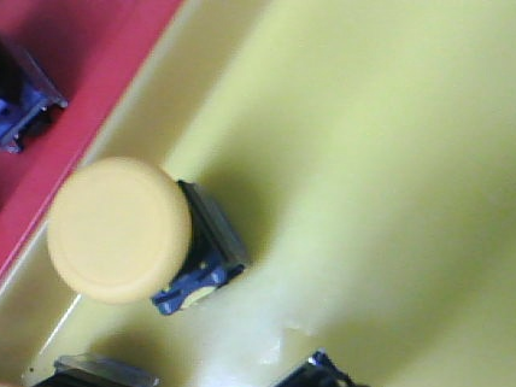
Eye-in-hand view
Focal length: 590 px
The red plastic tray at pixel [91, 47] appears at a camera distance of 239 millimetres.
The yellow button at pixel [118, 220] is roughly 39 millimetres across.
Between the yellow button at pixel [118, 220] and the red plastic tray at pixel [91, 47], the distance is 118 millimetres.
Judging by eye, the yellow plastic tray at pixel [417, 163] is 212 millimetres from the camera.
